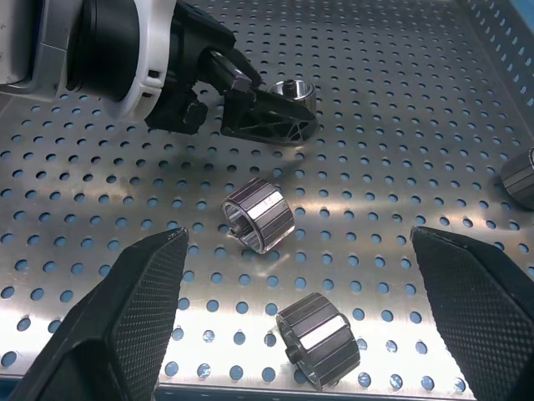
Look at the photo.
- will need to grip the metal roller at <259, 213>, how wide is it
(in cm) Return JSON.
- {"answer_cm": 3.7}
- What's the camera's distance to the metal roller at <259, 213> (cm)? Return JSON.
- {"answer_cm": 18.1}
